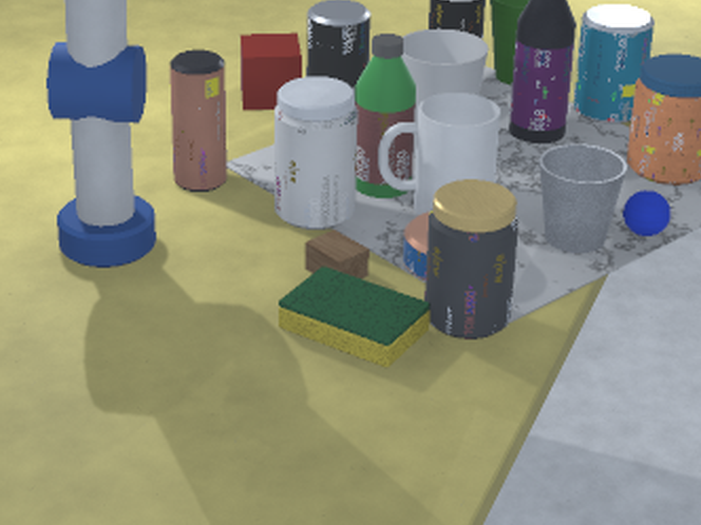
Estimate how far the sponge near (x=355, y=315) lies from the surface at (x=313, y=169) in the physical scene.
1: 0.40 metres
2: 0.19 metres
2
Is the block near (x=267, y=68) further back in the scene than the sponge near (x=355, y=315)?
1: Yes
2: No
1
Give me the direct distance from the surface at (x=281, y=157) to the block near (x=267, y=68).
1: 0.52 metres
2: 1.03 metres
3: 0.13 metres
4: 0.26 metres
4
More than 0.6 metres between the camera and the cup near (x=579, y=203)?
1: Yes
2: No
1
need distance the cup near (x=579, y=203) to the bottle near (x=543, y=62)
1: 0.23 metres
2: 0.14 metres
1
